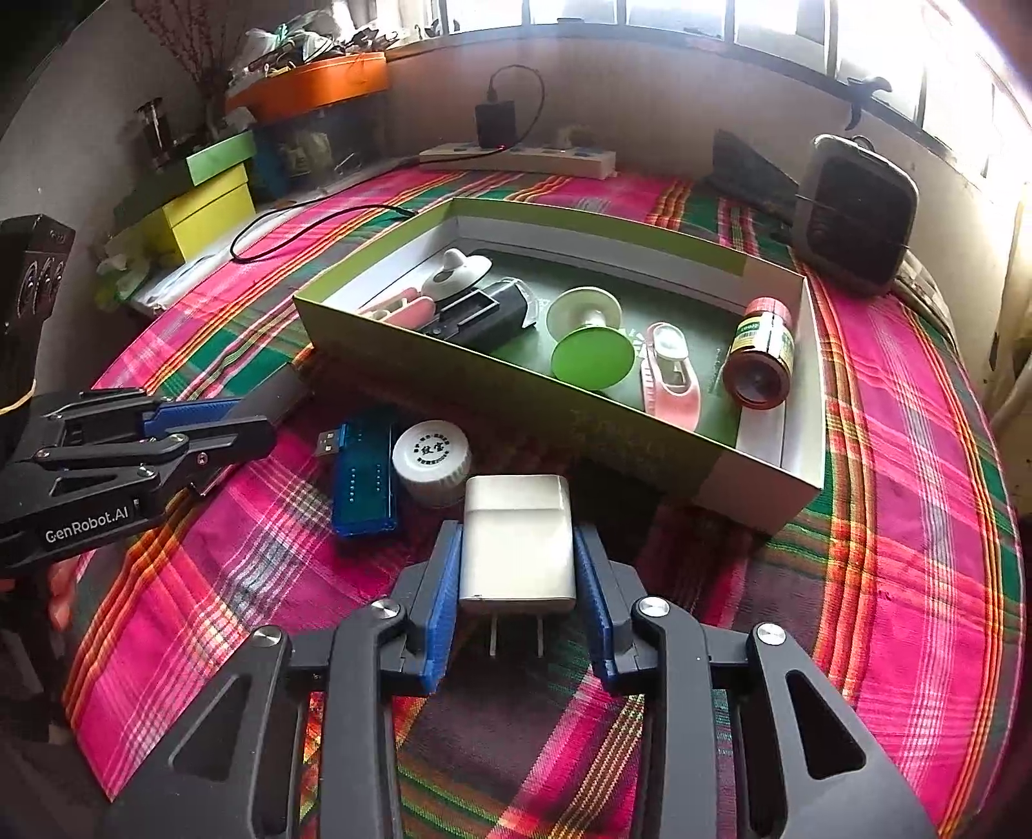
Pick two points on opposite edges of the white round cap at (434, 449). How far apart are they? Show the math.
Physical size ≈ 3.0 cm
Opposite edges: (417, 501), (444, 420)
Apparent size = √((444 − 417)² + (501 − 420)²) = 85 px
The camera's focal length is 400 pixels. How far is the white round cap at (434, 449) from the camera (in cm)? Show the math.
Distance = focal length × physical size / apparent size = 400 × 3.0 / 85 = 14.1 cm
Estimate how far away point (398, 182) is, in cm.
41.9
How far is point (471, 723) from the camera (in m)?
0.09
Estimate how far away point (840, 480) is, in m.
0.13
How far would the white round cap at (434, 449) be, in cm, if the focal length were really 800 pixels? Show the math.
Distance = focal length × physical size / apparent size = 800 × 3.0 / 85 = 28.2 cm
